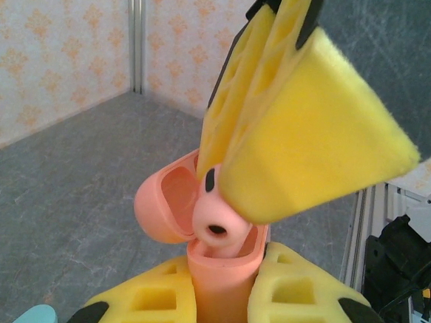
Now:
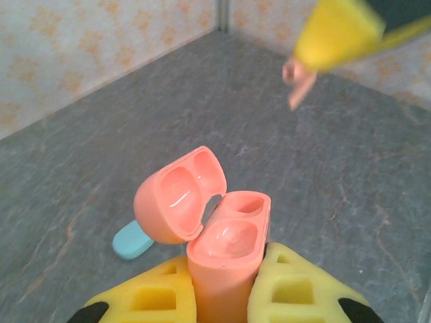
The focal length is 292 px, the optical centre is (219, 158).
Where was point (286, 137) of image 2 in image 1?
hidden
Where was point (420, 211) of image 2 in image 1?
[317, 261]
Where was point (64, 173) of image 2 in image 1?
out of view
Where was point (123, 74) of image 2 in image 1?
[26, 134]
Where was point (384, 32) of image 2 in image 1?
moved
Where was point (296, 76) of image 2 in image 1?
moved
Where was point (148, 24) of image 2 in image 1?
[58, 84]
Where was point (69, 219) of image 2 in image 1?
out of view
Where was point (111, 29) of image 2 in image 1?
[13, 90]
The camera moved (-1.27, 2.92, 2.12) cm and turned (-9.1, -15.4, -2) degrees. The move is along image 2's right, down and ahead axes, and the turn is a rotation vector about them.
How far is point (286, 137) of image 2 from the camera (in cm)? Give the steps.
Match in image 1: hidden, so can't triangulate
Depth ≈ 55.8 cm
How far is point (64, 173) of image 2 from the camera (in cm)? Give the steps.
Match in image 1: out of view, so can't triangulate
Depth ≈ 49.5 cm
